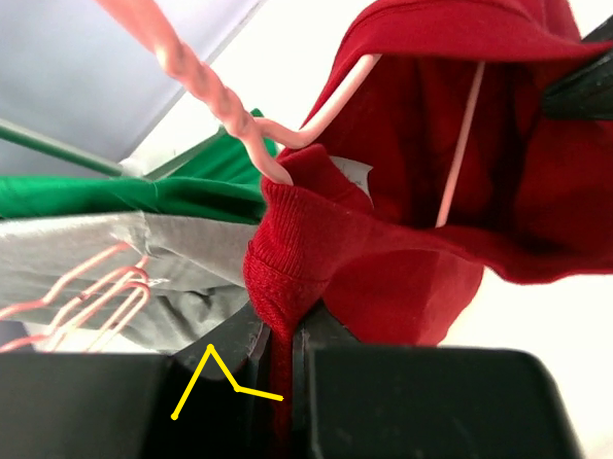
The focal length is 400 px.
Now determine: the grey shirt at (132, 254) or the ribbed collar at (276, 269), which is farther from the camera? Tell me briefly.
The grey shirt is further.
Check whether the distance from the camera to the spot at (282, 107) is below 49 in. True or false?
True
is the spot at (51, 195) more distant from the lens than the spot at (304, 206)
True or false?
True
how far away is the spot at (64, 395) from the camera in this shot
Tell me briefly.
Around 1.3 in.
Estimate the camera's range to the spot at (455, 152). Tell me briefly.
It's about 7.0 in away.
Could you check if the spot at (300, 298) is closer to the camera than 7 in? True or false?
True
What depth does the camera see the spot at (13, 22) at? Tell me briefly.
It's roughly 18.6 in from the lens.
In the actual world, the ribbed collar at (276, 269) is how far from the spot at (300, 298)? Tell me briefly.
Around 0.4 in, point to point.
